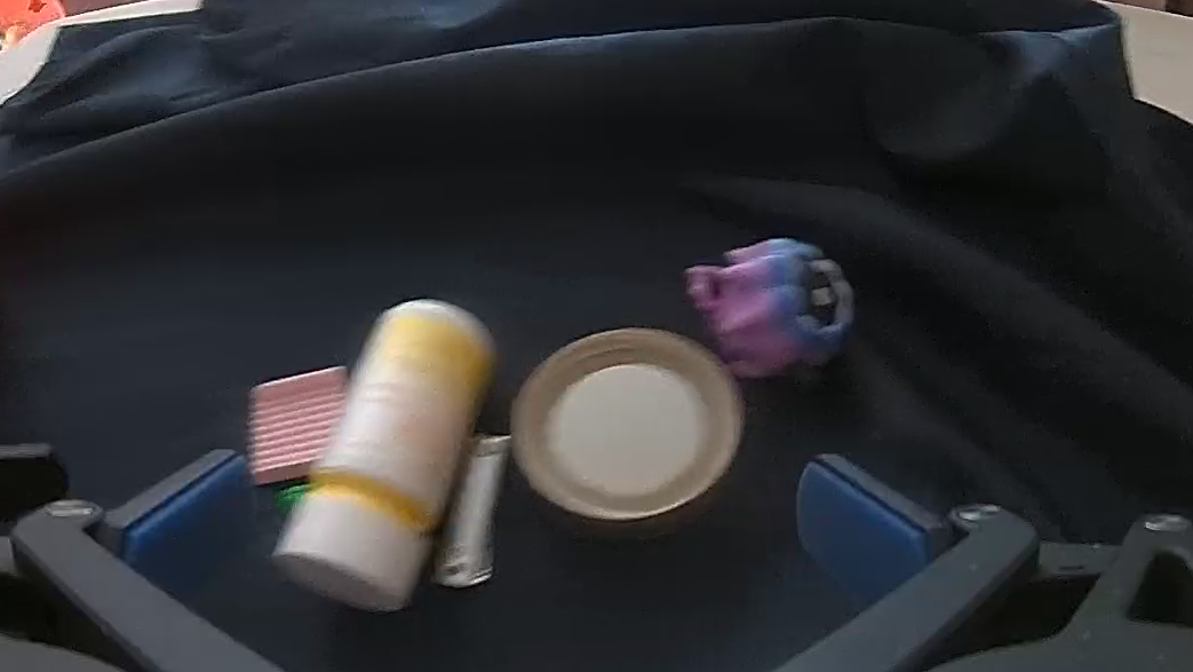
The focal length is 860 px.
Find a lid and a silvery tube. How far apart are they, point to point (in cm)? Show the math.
Lid: at (626, 421), depth: about 28.8 cm
Silvery tube: at (471, 519), depth: about 28.5 cm
Offset in the image plane: about 6.3 cm
Depth offset = 28.8 - 28.5 = 0.3 cm
Straight-line distance = sqrt(offset in the image plane^2 + depth offset^2) = sqrt(6.3^2 + 0.3^2) = 6.3 cm
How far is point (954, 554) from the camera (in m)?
0.08
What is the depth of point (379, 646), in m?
0.26
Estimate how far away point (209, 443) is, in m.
0.33
